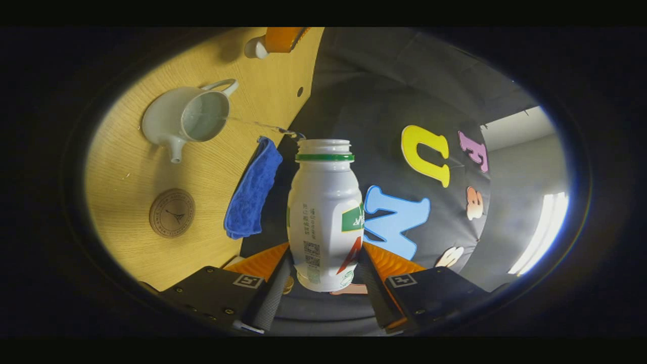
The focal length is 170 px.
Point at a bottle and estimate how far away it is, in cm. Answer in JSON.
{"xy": [324, 197], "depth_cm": 9.6}
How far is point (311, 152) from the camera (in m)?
0.095
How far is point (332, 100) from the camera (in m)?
0.516
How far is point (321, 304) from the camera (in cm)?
43.5
